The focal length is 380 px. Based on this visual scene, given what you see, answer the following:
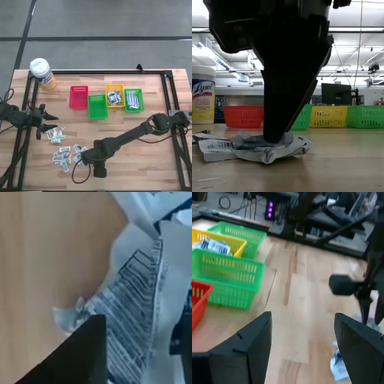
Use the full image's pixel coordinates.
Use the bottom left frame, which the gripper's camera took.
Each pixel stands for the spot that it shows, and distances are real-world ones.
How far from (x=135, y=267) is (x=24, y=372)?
0.188 ft

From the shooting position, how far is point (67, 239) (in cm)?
12.1

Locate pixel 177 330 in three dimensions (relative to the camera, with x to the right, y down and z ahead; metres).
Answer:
(0.022, 0.012, 0.105)

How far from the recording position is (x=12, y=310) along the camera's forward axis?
131 millimetres

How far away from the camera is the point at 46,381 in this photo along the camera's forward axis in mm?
70

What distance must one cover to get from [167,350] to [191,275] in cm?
2.2

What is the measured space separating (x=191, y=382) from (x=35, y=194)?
73 millimetres

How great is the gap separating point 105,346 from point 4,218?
5.9cm

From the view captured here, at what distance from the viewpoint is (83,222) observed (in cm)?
11.8

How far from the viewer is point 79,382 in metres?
0.07

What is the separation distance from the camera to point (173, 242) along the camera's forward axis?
0.10 metres

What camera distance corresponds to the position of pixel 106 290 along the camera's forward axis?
4.48 inches

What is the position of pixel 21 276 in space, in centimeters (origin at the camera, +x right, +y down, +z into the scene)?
(-2.4, -0.4, 12.8)

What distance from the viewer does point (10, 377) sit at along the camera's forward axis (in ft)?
0.45

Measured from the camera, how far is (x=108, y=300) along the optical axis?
0.369ft

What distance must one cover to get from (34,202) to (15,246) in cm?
1.6

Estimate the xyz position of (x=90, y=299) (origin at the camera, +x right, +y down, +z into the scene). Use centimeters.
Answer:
(-0.2, 0.3, 11.9)
